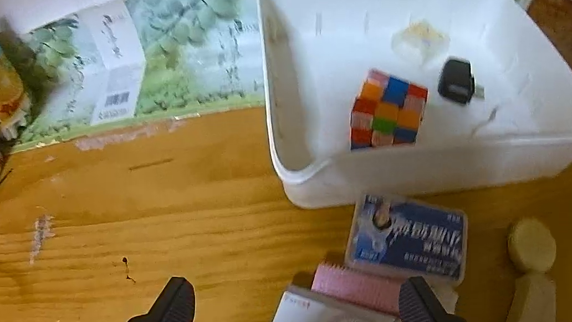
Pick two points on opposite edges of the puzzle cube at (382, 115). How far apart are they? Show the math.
True span ≈ 5.5 cm
Edge pixels: (352, 106), (419, 126)
Span in the image = √((419 − 352)² + (126 − 106)²) = 70 px
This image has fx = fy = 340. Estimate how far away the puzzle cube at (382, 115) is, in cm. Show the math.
Distance from the camera = focal length × true span / span in the image = 340 × 5.5 / 70 = 26.7 cm
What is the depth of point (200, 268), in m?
0.257
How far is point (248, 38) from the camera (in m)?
0.374
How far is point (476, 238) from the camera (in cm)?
26.2
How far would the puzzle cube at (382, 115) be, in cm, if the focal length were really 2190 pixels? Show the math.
Distance from the camera = focal length × true span / span in the image = 2190 × 5.5 / 70 = 172.1 cm
